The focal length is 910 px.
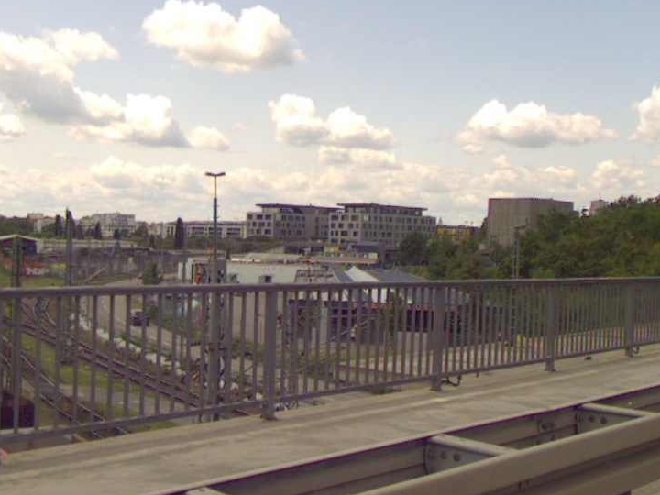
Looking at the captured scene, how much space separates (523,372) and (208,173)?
32612 millimetres

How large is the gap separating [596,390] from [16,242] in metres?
39.1

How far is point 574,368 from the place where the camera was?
1091 centimetres

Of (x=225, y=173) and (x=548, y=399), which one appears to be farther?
(x=225, y=173)

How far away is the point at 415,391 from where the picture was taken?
852 centimetres

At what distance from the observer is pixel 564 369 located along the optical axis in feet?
34.9

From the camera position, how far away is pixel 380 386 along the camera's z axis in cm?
787

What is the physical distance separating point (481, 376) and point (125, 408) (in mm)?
43814

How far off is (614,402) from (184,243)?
5547 centimetres

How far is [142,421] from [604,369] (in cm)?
3913

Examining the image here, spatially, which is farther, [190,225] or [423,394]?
[190,225]

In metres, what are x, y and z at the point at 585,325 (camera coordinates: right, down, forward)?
(2.89, 0.87, 11.19)

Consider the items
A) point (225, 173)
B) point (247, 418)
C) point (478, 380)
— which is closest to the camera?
point (478, 380)

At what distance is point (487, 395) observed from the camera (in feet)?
27.9

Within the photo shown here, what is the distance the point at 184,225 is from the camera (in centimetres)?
6254

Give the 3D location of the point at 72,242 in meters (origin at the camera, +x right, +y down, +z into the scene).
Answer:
(-19.03, -0.38, 65.27)

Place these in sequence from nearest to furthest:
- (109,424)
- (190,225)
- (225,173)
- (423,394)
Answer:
1. (423,394)
2. (225,173)
3. (109,424)
4. (190,225)

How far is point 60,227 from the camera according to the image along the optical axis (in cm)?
6494

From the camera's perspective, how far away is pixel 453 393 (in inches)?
337

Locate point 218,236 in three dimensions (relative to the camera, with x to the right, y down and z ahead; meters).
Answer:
(-5.23, -0.51, 42.15)

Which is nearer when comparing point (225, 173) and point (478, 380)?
point (478, 380)

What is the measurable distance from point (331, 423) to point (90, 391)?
16.4 m

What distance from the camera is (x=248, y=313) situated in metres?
6.62
